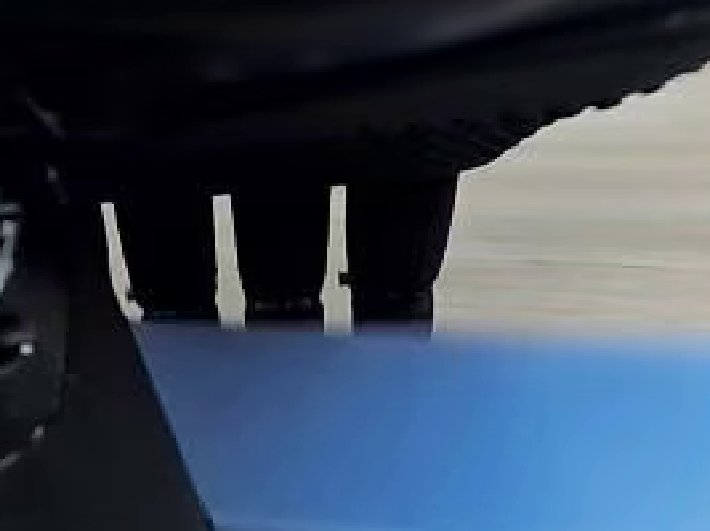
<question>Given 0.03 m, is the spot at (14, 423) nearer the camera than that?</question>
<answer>No.</answer>
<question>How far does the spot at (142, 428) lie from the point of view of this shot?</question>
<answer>0.067 m.</answer>
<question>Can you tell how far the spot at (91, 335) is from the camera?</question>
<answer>0.062 m.</answer>
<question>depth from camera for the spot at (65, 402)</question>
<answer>0.059 m.</answer>
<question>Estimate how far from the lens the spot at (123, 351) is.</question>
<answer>0.066 m.</answer>
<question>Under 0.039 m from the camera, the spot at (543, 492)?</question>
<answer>No.</answer>
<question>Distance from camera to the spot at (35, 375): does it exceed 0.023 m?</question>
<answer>Yes.</answer>
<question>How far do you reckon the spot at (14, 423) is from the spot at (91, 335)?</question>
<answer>0.010 m.</answer>
